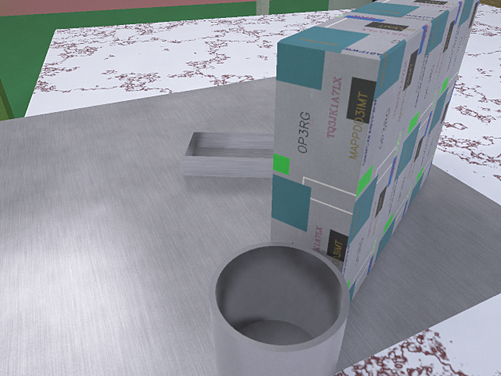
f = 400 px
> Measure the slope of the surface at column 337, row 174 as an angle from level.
90 degrees
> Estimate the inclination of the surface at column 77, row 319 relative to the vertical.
90 degrees
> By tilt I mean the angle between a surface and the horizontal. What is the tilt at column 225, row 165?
90 degrees
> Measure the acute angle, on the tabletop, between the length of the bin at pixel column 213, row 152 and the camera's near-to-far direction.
87 degrees
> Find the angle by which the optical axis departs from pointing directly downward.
56 degrees
